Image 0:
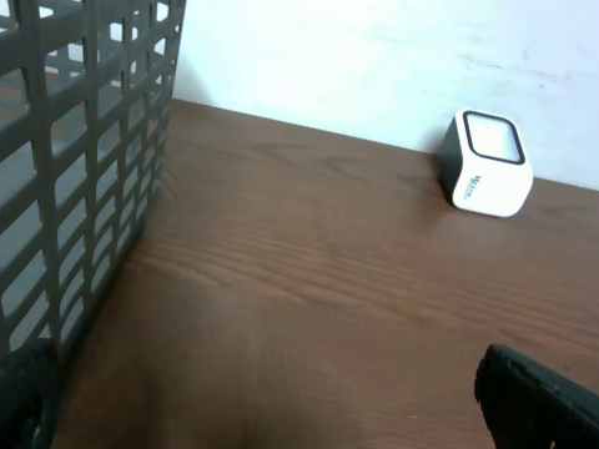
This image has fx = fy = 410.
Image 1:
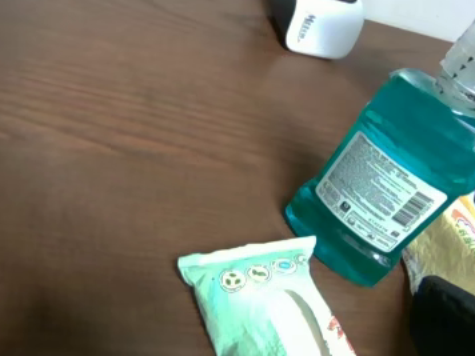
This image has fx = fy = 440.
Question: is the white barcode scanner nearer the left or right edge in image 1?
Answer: right

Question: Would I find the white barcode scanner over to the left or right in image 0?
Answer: right

